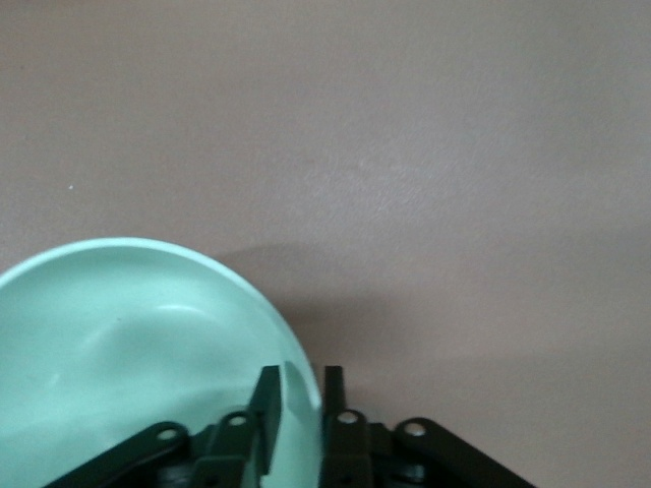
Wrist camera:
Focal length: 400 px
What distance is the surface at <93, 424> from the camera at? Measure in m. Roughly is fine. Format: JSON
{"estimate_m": 0.15}
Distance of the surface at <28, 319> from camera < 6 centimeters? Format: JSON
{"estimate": false}
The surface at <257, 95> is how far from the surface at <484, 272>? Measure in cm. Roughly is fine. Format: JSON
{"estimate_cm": 13}
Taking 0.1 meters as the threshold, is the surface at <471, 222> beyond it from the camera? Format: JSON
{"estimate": true}
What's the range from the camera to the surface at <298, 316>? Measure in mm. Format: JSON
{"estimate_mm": 172}
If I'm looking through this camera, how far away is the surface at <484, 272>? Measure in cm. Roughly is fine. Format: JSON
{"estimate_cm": 17}
